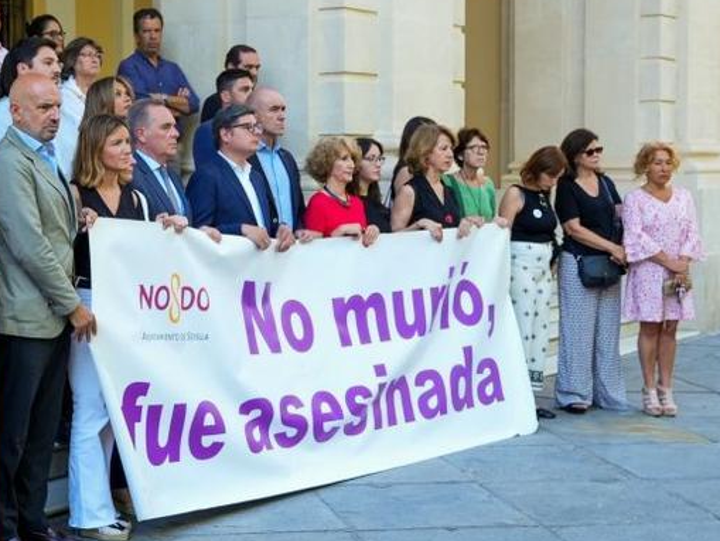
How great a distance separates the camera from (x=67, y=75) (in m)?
8.57

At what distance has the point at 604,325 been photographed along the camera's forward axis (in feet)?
33.6

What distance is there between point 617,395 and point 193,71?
347 cm

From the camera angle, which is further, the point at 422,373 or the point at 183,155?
the point at 183,155

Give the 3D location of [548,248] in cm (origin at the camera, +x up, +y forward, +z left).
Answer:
(13, 993, -114)

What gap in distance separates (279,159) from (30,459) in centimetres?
262

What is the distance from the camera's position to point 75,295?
6.44 m

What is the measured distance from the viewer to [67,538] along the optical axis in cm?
661

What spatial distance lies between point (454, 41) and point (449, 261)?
3.03 meters

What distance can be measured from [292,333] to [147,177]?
1163mm

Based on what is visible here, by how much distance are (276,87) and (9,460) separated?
4.60 meters

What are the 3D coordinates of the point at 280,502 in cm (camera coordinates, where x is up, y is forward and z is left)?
(-111, 759, 38)

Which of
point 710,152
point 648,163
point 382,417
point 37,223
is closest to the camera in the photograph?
point 37,223

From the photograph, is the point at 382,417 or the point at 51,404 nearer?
the point at 51,404

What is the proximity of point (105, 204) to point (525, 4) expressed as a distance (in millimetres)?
9101

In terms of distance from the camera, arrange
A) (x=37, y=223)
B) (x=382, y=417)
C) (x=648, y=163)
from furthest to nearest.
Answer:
(x=648, y=163), (x=382, y=417), (x=37, y=223)

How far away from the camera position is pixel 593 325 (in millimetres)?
10214

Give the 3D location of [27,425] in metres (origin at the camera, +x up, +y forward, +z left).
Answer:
(-0.64, 6.41, 1.36)

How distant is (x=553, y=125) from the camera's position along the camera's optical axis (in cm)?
1533

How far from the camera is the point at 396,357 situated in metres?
8.61

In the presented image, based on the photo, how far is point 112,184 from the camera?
7.01 m

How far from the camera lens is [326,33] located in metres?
10.4

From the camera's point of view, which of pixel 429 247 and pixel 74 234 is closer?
pixel 74 234
